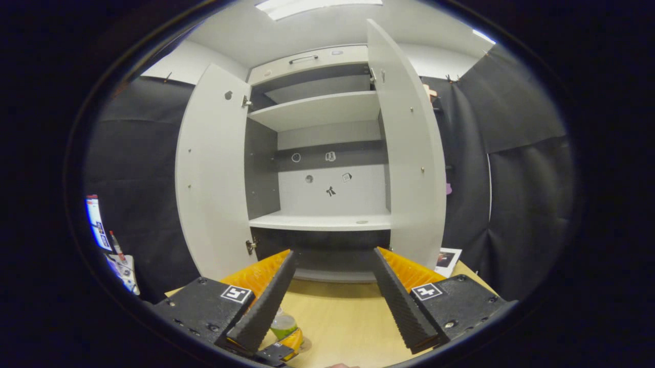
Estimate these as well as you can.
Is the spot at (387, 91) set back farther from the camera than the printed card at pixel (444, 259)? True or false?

false

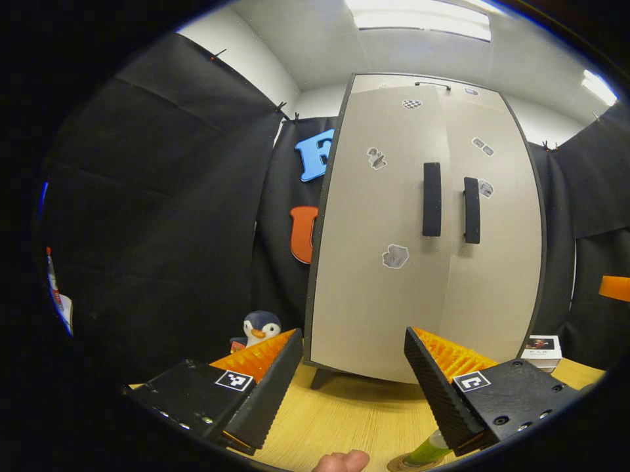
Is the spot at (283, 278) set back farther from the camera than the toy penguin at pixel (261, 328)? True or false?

true

